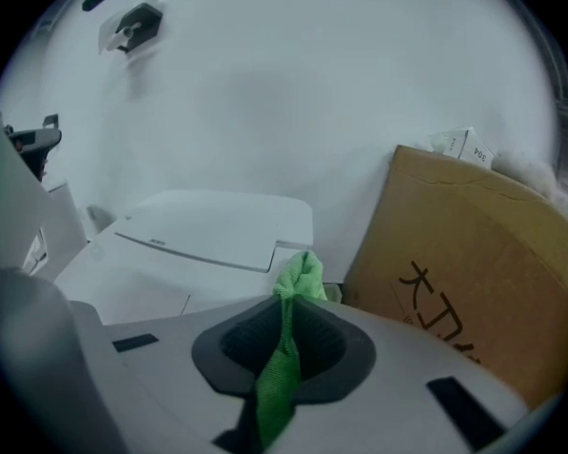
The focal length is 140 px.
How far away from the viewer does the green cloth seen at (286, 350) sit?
about 3.9 inches
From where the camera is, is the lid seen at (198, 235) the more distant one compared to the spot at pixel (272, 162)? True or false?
false
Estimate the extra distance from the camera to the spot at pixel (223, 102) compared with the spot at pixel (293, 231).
about 2.7 inches
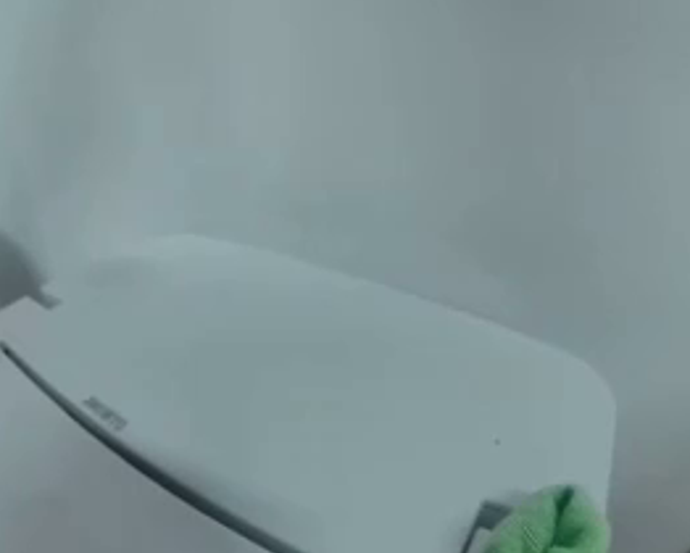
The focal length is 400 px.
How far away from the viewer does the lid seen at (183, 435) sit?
about 6.6 inches
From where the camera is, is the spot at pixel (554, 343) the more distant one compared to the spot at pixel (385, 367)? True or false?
true
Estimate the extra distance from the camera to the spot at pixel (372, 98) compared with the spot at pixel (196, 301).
about 3.4 inches
